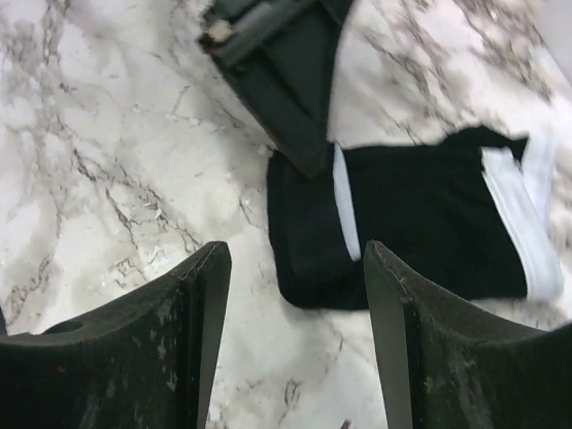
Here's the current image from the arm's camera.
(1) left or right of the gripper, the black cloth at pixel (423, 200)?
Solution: Looks like right.
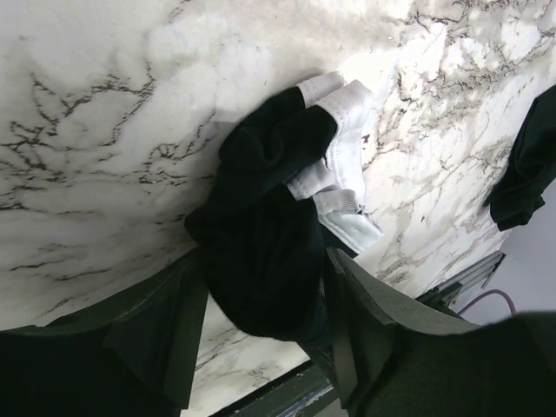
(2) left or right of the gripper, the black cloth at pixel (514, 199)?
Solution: Looks like right.
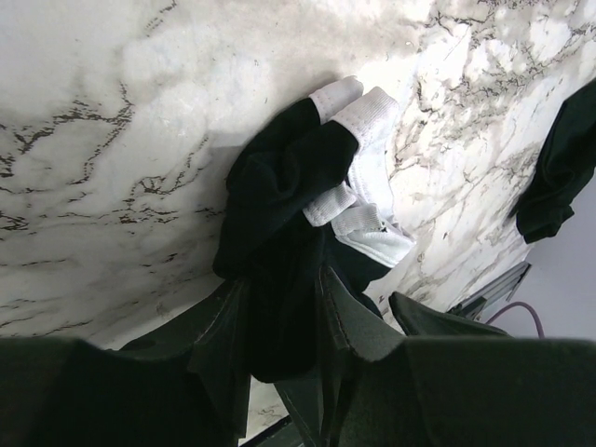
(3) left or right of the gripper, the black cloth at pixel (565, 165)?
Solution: Looks like right.
